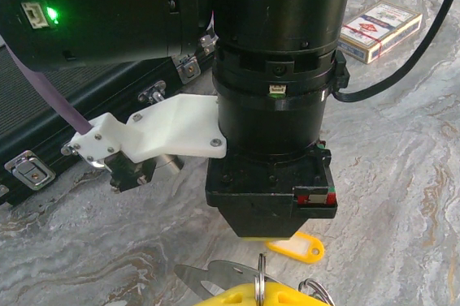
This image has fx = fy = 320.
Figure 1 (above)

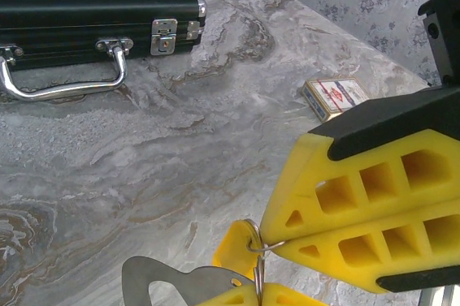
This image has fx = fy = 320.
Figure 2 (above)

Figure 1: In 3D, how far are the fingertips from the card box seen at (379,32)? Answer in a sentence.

The card box seen at (379,32) is located 362 millimeters from the end effector's fingertips.

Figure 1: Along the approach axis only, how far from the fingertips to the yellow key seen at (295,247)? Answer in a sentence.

The axial distance from the jaws to the yellow key seen at (295,247) is 129 millimeters.

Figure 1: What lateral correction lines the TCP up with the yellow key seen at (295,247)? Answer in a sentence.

The left-right offset of the yellow key seen at (295,247) with respect to the end effector is 29 millimeters right.

